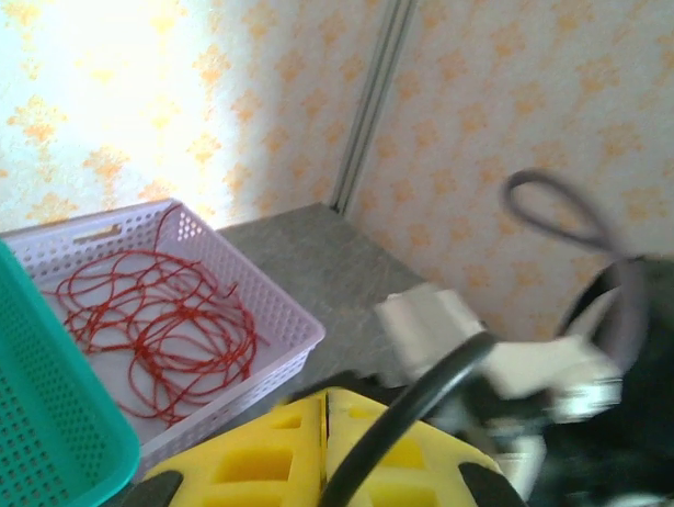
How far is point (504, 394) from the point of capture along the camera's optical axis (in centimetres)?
13.1

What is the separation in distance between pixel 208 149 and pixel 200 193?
0.256ft

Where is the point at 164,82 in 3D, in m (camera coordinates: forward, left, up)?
(0.553, 0.224, 0.222)

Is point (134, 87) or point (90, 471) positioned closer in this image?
point (90, 471)

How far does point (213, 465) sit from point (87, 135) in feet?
1.873

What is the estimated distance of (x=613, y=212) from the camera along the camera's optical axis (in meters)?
0.629

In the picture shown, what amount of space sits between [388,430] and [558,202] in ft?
2.321

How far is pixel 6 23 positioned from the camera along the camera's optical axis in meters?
0.409

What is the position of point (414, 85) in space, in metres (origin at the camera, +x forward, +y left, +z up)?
(0.786, -0.141, 0.306)

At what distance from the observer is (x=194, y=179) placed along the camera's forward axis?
2.218ft

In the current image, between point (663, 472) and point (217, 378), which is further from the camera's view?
point (217, 378)

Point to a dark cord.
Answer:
(409, 414)

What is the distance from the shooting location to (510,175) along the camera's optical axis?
715mm

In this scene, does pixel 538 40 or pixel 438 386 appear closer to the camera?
pixel 438 386

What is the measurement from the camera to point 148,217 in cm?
64.0

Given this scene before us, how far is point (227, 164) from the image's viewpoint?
705 millimetres

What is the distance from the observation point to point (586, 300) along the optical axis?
20.3cm

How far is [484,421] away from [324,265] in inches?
25.12
